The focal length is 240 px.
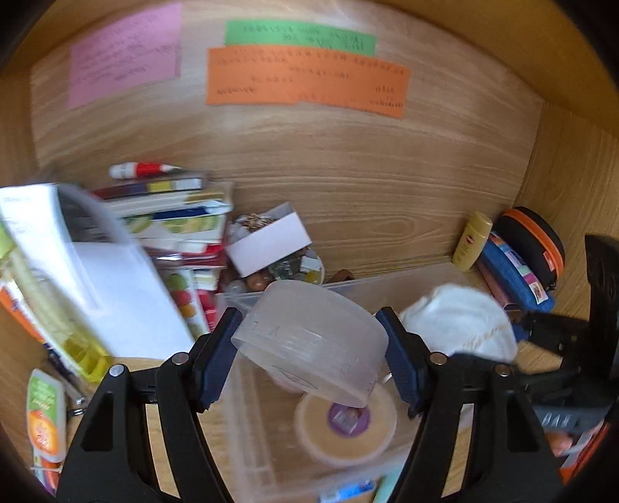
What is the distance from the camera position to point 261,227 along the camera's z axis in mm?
210

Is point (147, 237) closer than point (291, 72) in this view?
Yes

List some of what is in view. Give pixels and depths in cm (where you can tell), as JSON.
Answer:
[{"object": "clear plastic bin", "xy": [248, 445]}, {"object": "translucent round plastic tub", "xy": [310, 337], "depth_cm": 7.2}, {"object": "white box", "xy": [271, 240], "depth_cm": 20.6}, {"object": "black-and-orange case", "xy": [530, 244]}, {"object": "purple label", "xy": [344, 426], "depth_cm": 11.9}]

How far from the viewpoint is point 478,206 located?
1.082 ft

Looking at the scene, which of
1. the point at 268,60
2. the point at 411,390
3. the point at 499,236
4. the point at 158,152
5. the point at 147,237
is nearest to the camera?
the point at 411,390

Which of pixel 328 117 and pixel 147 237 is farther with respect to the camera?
pixel 328 117

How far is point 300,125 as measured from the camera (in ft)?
0.707

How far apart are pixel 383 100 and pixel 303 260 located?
0.195m

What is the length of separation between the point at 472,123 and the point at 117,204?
16.41 inches

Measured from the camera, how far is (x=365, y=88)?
19.8cm

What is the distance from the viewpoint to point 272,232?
0.203 m

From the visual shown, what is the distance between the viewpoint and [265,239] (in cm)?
20.5

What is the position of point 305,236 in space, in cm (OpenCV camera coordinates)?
(-0.4, -1.2, 21.0)

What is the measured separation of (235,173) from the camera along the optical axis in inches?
9.12

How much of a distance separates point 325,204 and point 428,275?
0.144 meters

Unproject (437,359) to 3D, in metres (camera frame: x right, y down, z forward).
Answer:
(0.046, 0.040, 0.071)

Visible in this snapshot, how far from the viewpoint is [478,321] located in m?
0.142
